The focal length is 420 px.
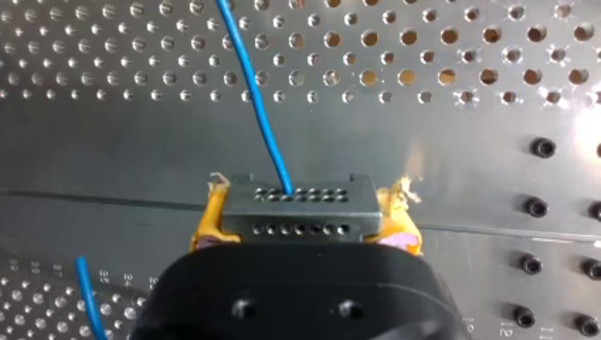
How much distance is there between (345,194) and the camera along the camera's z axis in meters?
0.12

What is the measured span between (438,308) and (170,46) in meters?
0.23

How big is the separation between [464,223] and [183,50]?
0.620 feet

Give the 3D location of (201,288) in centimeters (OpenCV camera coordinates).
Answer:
(-1.8, 2.1, 7.8)

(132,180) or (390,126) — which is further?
(132,180)

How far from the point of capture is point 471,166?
0.22 metres

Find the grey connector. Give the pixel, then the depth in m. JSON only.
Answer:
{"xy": [298, 196], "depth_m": 0.120}

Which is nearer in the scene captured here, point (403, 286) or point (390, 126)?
point (403, 286)

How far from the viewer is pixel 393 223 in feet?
0.39

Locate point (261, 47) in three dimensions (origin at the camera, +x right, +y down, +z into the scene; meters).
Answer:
(-0.022, -0.073, 0.243)

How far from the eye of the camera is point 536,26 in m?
0.21

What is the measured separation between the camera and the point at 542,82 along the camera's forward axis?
209 millimetres

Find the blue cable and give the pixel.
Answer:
(257, 98)

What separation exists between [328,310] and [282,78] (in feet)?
0.61

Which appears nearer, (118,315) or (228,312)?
(228,312)

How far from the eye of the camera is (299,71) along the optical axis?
0.783 feet

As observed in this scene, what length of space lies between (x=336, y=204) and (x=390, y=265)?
0.115 feet

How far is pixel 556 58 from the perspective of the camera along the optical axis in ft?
0.68

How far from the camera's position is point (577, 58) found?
0.20m
